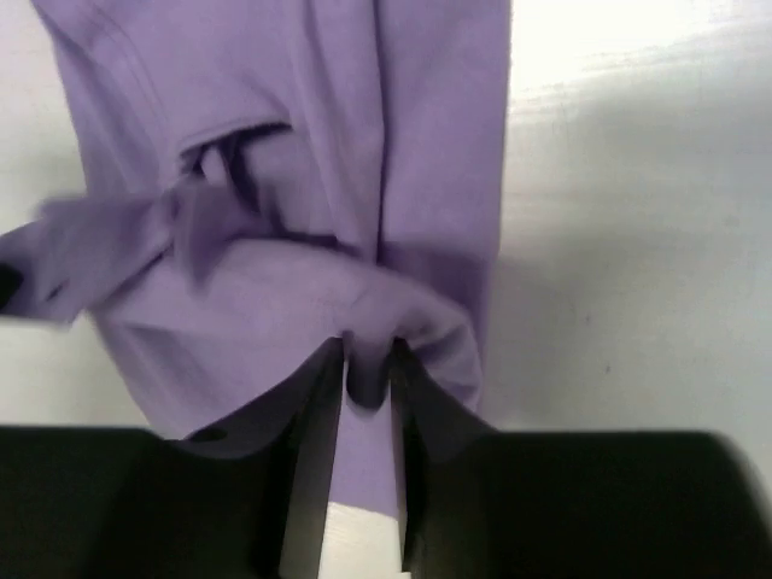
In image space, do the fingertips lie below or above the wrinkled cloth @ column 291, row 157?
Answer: The fingertips appear below the wrinkled cloth @ column 291, row 157 in the 2D image.
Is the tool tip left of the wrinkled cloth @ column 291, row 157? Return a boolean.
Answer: false
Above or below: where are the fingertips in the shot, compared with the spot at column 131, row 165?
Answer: The fingertips appear below the spot at column 131, row 165 in the shot.
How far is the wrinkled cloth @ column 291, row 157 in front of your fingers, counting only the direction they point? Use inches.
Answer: About 3.3 inches along the axis.
